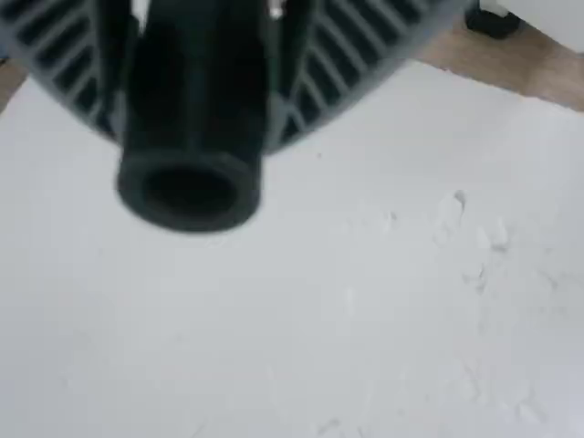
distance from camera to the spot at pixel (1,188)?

0.236 metres

